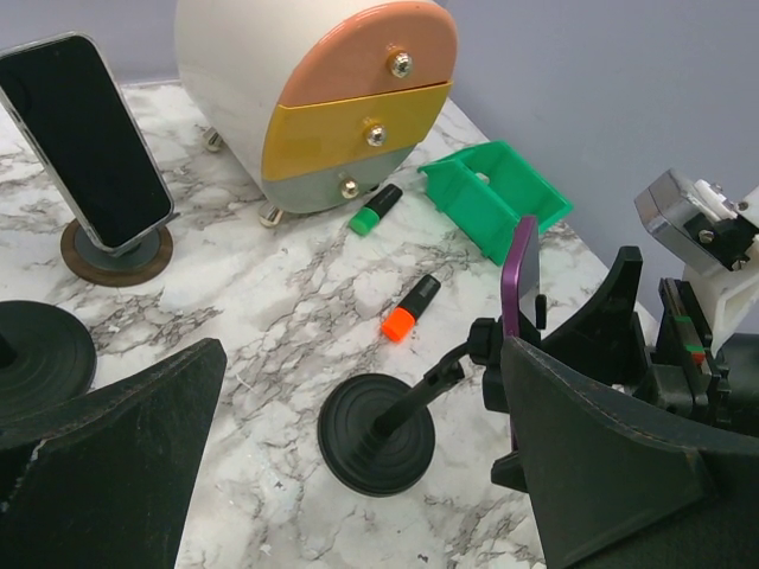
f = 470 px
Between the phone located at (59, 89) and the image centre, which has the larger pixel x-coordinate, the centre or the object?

the centre

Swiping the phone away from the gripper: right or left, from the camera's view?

left

